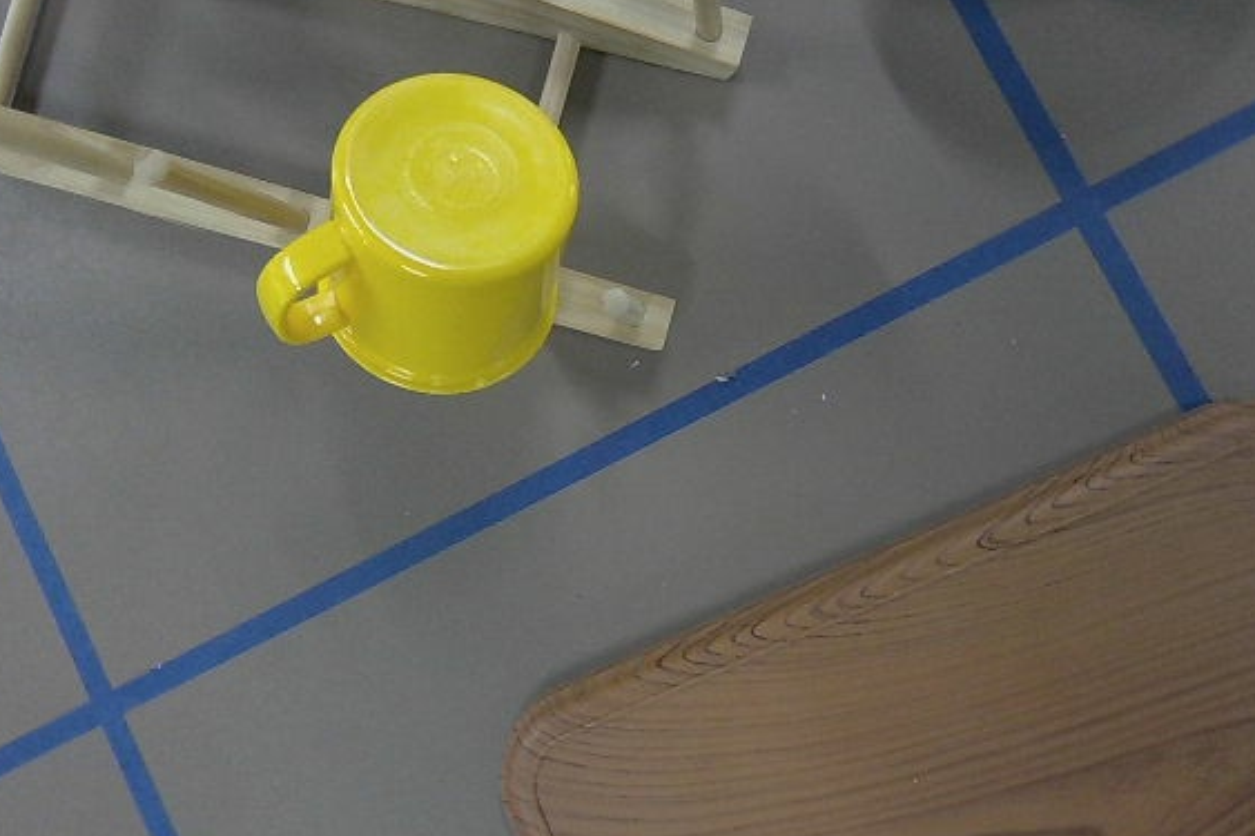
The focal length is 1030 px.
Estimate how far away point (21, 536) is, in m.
0.401
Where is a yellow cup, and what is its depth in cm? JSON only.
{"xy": [426, 273], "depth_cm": 26.4}
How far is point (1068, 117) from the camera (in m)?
0.357
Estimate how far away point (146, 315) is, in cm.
39.8
